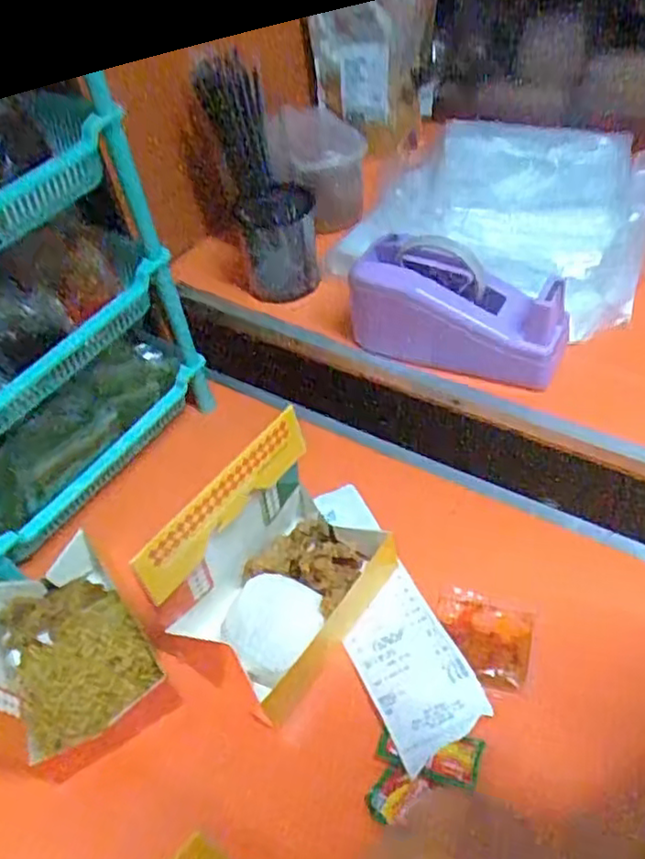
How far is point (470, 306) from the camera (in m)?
0.597
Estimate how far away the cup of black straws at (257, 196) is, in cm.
73.6
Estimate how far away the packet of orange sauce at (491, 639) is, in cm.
56.6
